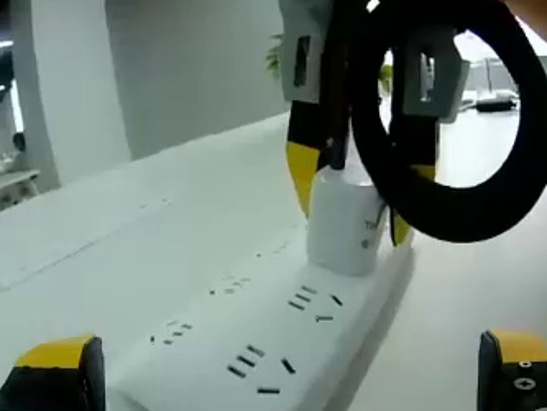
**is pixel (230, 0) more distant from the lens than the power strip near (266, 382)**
yes

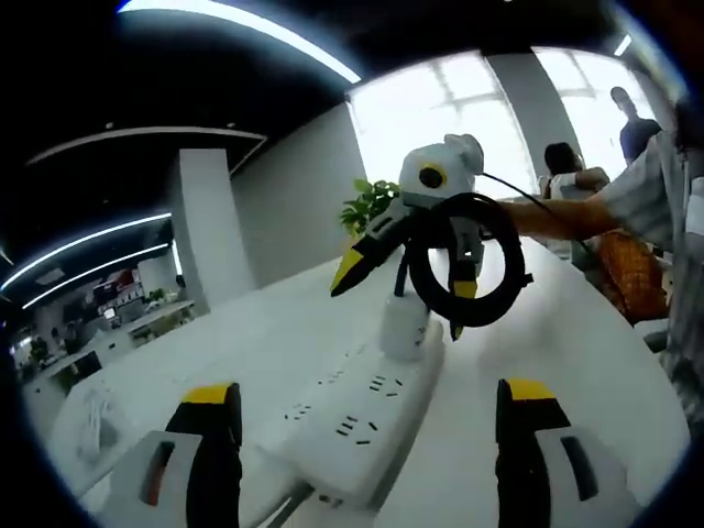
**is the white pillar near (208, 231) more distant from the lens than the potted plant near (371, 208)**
yes

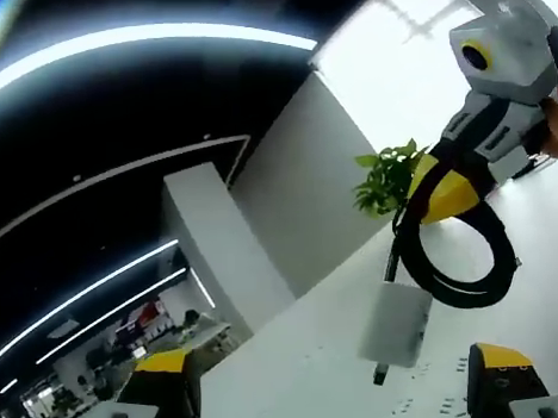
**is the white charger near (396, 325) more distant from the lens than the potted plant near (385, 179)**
no

